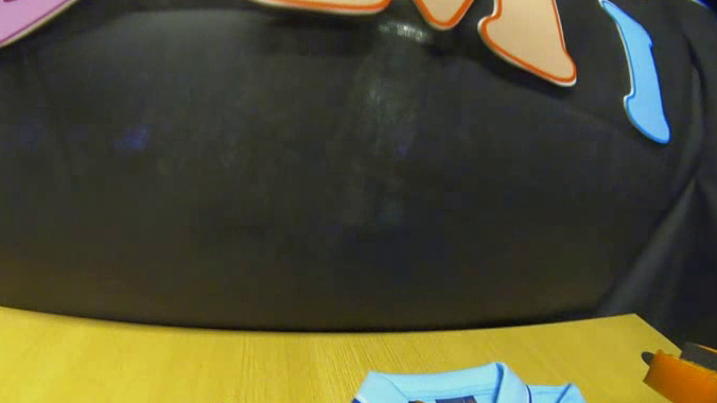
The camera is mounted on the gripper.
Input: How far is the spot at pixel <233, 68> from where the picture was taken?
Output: about 0.209 meters
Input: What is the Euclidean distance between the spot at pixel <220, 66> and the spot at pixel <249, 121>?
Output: about 0.052 meters
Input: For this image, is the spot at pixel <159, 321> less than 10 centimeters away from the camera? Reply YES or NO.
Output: NO
